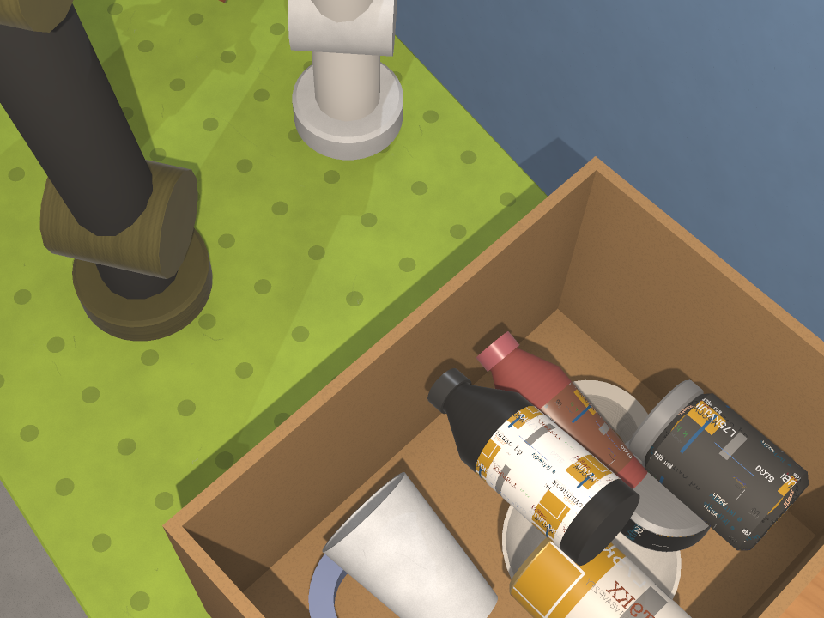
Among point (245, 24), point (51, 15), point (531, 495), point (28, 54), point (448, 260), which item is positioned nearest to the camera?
point (51, 15)

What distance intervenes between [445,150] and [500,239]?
1.047 ft

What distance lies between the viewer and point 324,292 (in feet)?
3.56

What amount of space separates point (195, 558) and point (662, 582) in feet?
1.17

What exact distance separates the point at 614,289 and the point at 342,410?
0.880ft

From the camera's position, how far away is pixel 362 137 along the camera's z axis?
112.3 centimetres

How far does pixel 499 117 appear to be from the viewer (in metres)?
1.79

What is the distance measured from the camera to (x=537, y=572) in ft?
2.68

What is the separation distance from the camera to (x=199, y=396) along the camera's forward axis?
103.8cm

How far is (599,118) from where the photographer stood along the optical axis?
156.4cm

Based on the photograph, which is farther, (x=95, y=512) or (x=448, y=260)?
(x=448, y=260)

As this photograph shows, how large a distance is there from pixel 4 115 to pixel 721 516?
0.75 m

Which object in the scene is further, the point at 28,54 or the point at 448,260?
the point at 448,260

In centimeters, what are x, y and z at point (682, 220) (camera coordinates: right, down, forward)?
(33.7, -11.1, 153.2)

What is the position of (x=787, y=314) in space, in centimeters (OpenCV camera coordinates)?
(25.5, 0.4, 83.6)

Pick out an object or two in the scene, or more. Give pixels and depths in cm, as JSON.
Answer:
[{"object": "jar", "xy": [717, 464], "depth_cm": 83.4}, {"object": "cup", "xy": [409, 557], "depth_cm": 86.3}]

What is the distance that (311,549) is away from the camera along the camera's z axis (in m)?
0.97

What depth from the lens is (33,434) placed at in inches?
40.10
